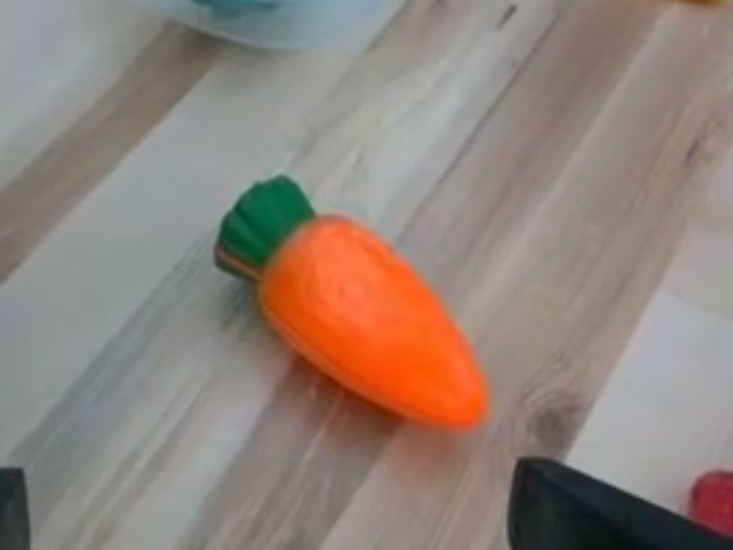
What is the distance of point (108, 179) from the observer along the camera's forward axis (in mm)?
307

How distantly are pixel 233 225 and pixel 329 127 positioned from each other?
0.083 metres

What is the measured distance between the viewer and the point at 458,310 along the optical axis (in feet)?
0.950

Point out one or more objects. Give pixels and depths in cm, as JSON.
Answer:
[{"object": "carrot", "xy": [365, 318], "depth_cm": 24.5}]

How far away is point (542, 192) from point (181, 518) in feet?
0.549

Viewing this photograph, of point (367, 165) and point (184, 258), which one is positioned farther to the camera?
point (367, 165)

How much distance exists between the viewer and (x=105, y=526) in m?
0.232

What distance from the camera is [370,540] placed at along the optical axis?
0.789ft

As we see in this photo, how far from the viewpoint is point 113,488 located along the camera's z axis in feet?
0.785

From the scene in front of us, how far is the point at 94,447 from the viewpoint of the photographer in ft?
0.807

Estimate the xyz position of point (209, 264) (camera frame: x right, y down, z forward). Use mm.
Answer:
(-52, -4, 289)

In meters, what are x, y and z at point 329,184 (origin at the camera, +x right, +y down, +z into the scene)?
(-0.014, -0.031, 0.315)

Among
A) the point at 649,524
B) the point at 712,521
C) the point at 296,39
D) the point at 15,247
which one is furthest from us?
the point at 296,39

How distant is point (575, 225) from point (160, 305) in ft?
0.459

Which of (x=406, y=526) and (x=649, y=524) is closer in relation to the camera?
(x=649, y=524)

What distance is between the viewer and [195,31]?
0.356 m

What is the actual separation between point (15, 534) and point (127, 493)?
6.07 inches

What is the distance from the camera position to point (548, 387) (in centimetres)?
27.6
